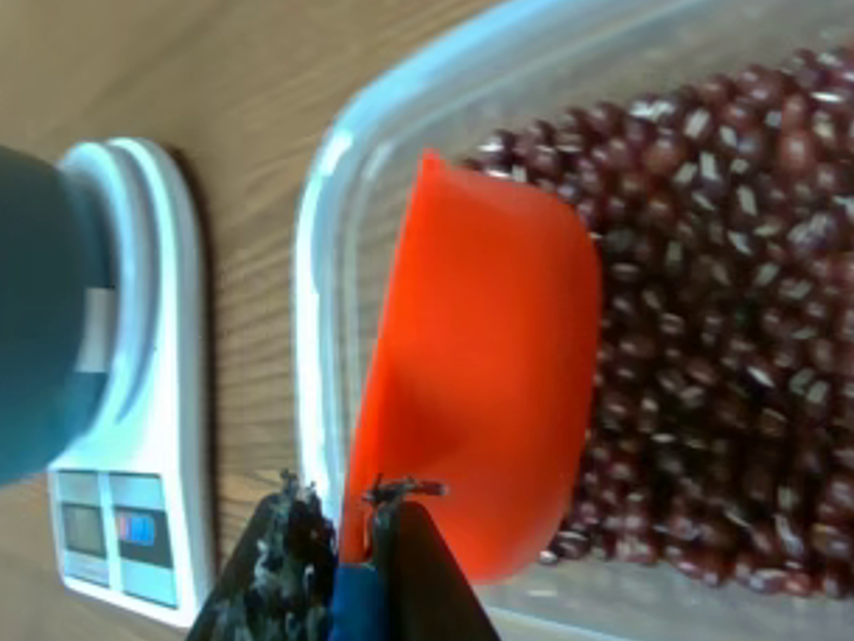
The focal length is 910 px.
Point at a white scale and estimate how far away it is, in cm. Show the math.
Location: (133, 471)
Endpoints: (117, 138), (134, 611)
Apparent size = √((134 − 117)² + (611 − 138)²) = 473 px
True size ≈ 21.5 cm
Distance from the camera = focal length × true size ÷ apparent size = 910 × 21.5 ÷ 473 = 41.4 cm
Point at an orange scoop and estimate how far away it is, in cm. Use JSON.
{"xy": [474, 410], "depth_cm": 11.9}
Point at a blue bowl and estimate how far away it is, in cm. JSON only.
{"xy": [1, 267], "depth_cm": 34.5}
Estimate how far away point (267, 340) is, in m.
0.362
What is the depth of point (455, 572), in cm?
7.5
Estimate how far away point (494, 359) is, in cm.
12.1
